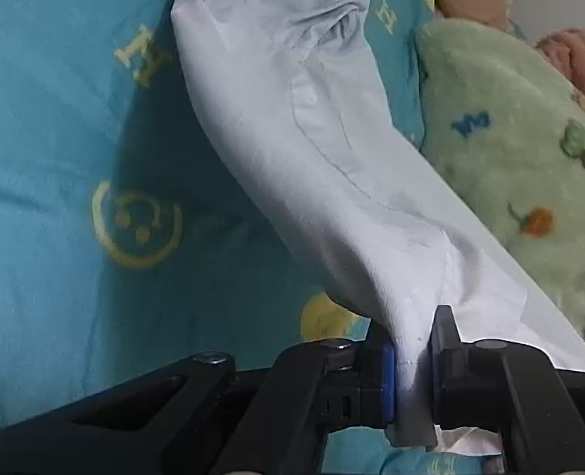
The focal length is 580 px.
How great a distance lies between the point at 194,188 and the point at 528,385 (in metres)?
0.40

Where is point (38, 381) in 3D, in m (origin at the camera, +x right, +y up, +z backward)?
(-0.163, -0.091, -0.332)

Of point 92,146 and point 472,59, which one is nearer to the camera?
point 92,146

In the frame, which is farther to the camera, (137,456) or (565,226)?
(565,226)

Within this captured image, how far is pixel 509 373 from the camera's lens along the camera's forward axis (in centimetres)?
9.1

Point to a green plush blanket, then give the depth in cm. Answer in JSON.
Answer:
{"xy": [547, 169], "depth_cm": 66.0}

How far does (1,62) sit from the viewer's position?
0.36m

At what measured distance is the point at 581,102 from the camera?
751 millimetres

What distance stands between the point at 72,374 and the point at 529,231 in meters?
0.53

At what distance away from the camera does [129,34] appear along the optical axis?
1.472 feet

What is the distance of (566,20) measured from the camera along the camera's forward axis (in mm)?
1337

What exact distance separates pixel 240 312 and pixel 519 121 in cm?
44.5

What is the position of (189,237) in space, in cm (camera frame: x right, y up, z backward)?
(-8.0, -0.1, -44.6)

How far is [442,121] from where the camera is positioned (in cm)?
72.1

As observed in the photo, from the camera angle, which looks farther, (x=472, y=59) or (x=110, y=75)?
(x=472, y=59)

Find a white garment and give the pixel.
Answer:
[285,76]

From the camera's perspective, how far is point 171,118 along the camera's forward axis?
0.46 meters

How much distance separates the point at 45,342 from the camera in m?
0.34

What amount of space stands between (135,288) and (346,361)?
31.7 centimetres
